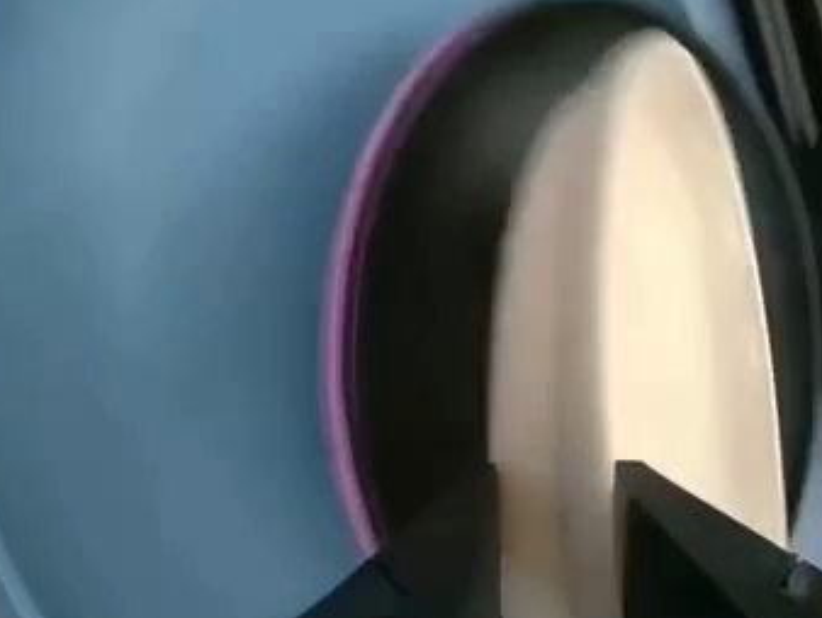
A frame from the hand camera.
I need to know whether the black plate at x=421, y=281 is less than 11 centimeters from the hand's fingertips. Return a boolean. true
